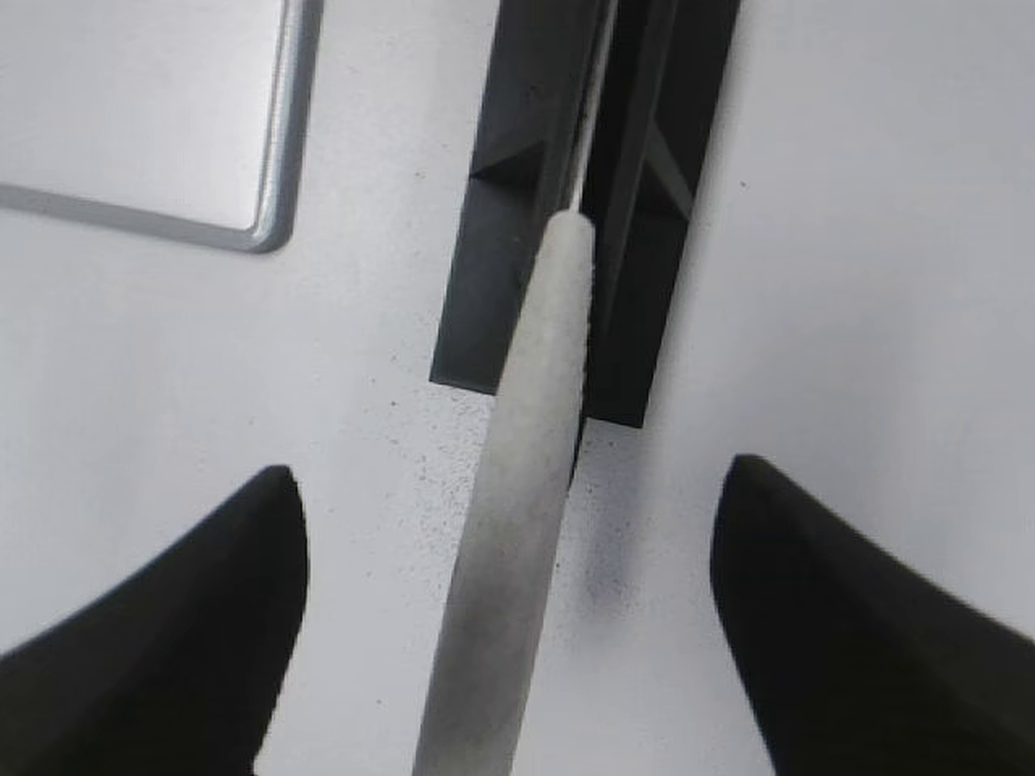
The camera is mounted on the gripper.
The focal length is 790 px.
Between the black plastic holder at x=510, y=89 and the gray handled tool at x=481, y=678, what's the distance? about 19.7 cm
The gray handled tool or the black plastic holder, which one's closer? the gray handled tool
